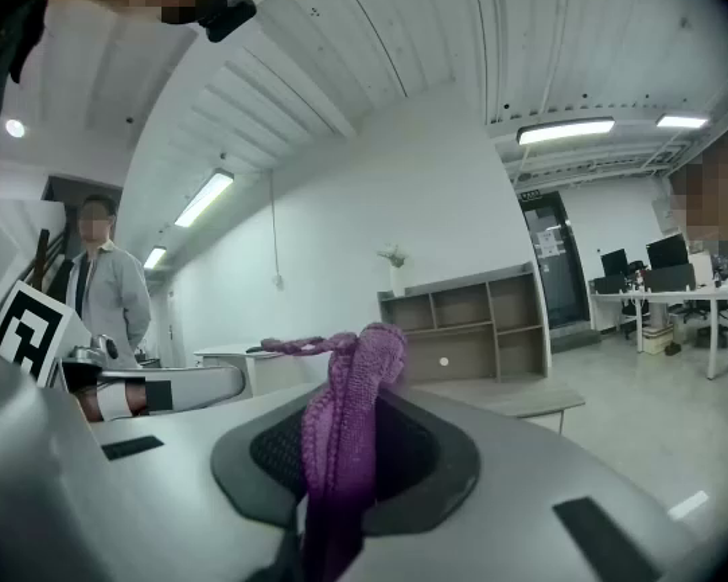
### How far into the scene is the shelf at (471, 325), counting from the camera?
1009 millimetres

### How far into the scene is the cloth at (347, 422), counting from the camera?
87 millimetres

### How far into the scene is point (433, 367), counting from the camera?
1200 millimetres

### How far into the scene is point (506, 401), counting from the camera?
703 millimetres

